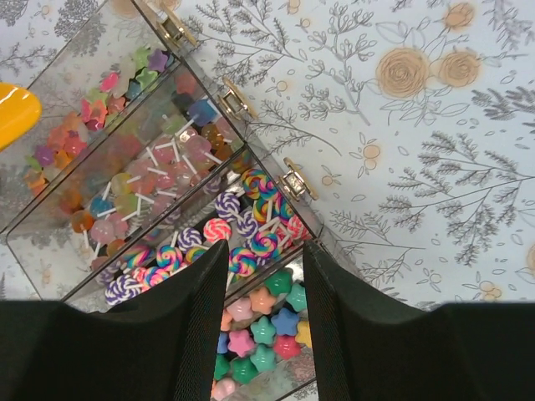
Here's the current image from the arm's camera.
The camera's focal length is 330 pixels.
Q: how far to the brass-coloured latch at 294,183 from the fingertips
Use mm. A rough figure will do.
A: 106mm.
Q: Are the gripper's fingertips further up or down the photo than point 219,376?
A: Up.
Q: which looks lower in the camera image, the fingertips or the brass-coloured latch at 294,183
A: The fingertips.
